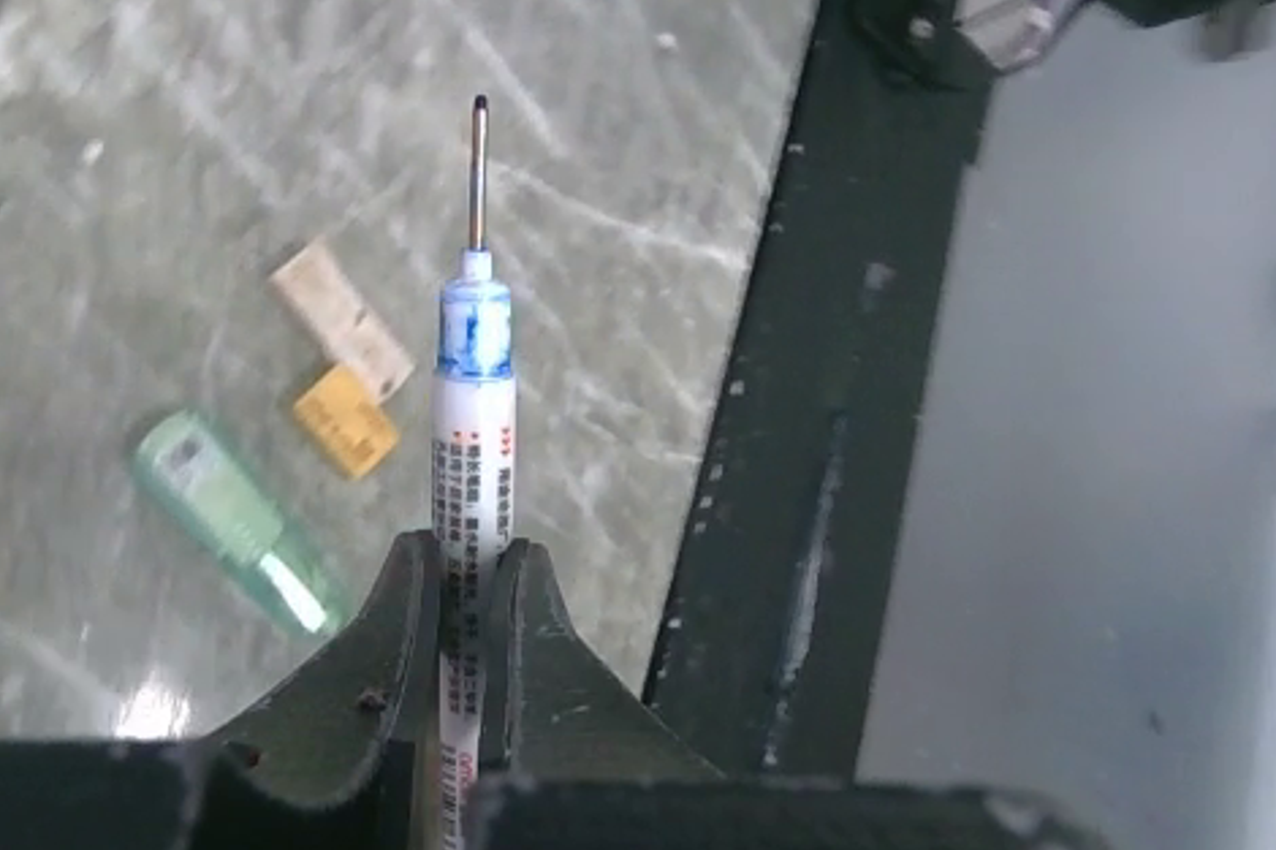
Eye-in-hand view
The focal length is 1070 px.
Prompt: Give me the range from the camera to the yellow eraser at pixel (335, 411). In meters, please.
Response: 0.341 m

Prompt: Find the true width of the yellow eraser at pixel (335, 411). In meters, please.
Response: 0.032 m

